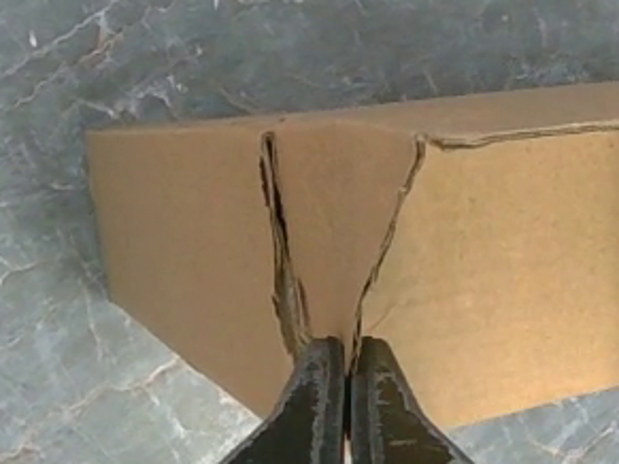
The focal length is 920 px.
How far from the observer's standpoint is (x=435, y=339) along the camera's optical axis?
0.525 ft

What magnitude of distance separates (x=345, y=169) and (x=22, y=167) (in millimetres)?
198

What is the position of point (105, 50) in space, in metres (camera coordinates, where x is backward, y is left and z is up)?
(-0.330, 0.072, 0.064)

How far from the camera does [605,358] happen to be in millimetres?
180

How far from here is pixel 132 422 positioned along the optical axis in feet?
1.094

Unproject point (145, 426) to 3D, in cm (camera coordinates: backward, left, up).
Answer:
(-33.5, 5.9, -7.0)

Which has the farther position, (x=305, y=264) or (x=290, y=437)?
(x=305, y=264)

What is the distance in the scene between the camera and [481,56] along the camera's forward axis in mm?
389

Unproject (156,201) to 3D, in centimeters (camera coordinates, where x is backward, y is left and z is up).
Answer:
(-25.0, 4.1, 0.8)

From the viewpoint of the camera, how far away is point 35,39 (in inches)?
12.63

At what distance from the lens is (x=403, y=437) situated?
0.098 m

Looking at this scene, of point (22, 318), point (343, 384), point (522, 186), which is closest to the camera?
point (343, 384)

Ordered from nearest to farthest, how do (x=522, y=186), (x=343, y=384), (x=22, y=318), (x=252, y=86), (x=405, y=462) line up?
(x=405, y=462)
(x=343, y=384)
(x=522, y=186)
(x=22, y=318)
(x=252, y=86)

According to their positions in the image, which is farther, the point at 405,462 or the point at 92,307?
the point at 92,307

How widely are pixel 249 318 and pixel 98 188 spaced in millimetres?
138

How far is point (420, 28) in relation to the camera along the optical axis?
378mm

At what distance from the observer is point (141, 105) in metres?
0.335

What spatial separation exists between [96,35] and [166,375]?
12.4cm

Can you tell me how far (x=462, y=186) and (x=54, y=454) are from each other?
0.221 meters

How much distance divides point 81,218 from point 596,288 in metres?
0.204

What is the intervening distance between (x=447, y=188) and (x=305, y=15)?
0.723 ft

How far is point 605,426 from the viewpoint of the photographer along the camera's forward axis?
16.31 inches

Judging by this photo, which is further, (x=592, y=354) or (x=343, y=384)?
(x=592, y=354)
